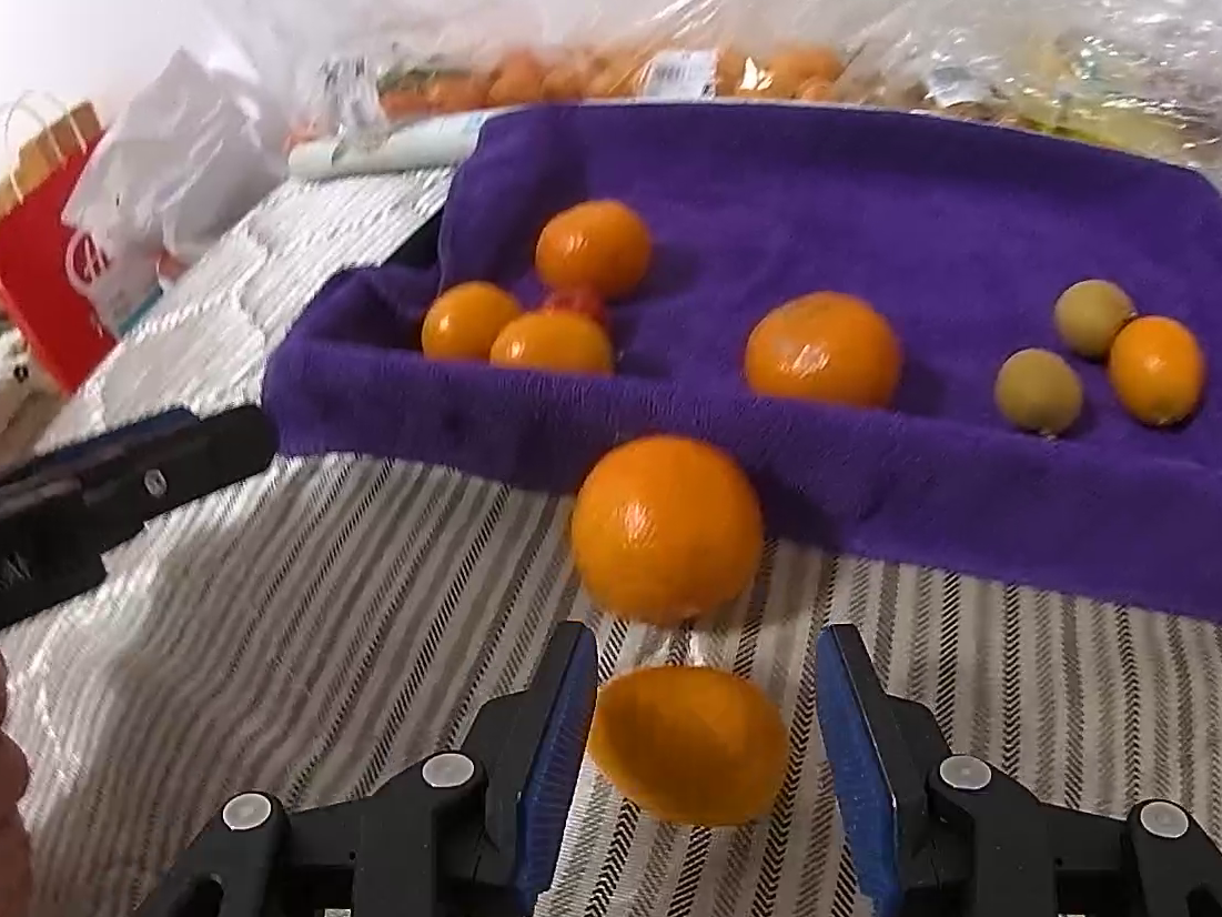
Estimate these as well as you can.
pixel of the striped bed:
(x=1079, y=712)
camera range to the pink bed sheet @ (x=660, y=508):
not visible
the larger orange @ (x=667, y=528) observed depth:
5.4 inches
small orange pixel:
(x=688, y=745)
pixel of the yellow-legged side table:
can't see any yellow-legged side table
